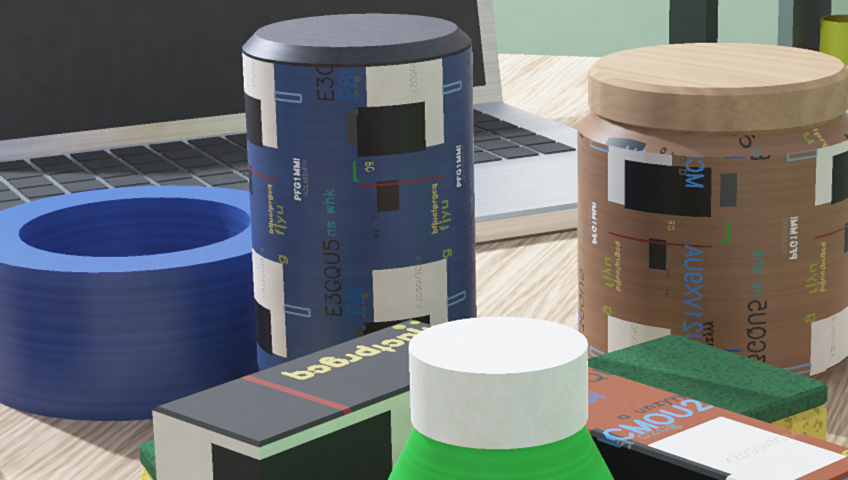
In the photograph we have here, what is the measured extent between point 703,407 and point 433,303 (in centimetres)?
16.6

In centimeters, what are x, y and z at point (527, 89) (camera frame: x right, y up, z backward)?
(5.8, 8.4, -111.0)

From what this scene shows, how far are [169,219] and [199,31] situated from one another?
0.278 metres

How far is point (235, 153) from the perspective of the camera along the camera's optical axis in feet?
2.992

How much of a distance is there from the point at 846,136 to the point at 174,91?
42.0cm

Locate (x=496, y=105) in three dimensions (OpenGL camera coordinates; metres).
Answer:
(0.037, 0.068, -1.009)

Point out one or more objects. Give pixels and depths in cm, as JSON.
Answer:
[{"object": "can", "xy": [358, 178], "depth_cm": 54.7}, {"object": "jar", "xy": [716, 202], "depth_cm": 59.8}]

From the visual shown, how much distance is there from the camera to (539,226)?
2.645 feet

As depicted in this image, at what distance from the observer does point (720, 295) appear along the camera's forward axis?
0.605 m

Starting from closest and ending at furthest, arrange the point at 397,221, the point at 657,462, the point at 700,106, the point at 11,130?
the point at 657,462, the point at 397,221, the point at 700,106, the point at 11,130

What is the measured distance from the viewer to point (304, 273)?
559 mm

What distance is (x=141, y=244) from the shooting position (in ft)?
2.277

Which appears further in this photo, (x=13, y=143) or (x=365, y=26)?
(x=13, y=143)

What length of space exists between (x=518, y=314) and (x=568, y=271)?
0.057m

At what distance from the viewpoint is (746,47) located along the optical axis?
659mm

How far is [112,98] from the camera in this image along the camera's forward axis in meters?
0.936

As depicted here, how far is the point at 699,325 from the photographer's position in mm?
609

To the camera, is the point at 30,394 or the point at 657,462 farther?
the point at 30,394
